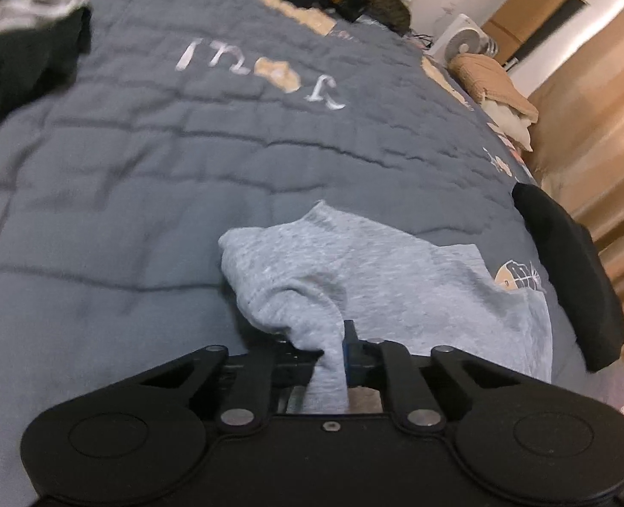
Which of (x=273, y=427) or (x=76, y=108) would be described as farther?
(x=76, y=108)

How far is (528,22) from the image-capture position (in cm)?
111.6

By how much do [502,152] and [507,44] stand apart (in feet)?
4.08

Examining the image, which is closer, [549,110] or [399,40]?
[399,40]

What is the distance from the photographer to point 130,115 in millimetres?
178

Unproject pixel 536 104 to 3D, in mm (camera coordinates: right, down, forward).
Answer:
(1162, -786, 1232)

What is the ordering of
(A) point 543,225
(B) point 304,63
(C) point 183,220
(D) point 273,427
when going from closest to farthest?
1. (D) point 273,427
2. (C) point 183,220
3. (B) point 304,63
4. (A) point 543,225

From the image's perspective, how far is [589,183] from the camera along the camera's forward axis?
1002 mm

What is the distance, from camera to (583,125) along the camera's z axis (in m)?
0.99

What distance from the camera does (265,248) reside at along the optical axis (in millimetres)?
132

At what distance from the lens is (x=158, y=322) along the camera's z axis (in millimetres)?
131

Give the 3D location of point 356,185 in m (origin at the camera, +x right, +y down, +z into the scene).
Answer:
(0.038, -0.058, 0.267)

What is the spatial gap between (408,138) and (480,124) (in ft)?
1.85

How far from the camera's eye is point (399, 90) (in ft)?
1.59

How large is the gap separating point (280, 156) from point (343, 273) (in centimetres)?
12.8

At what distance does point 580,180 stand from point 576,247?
3.503 feet

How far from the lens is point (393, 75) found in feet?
1.74
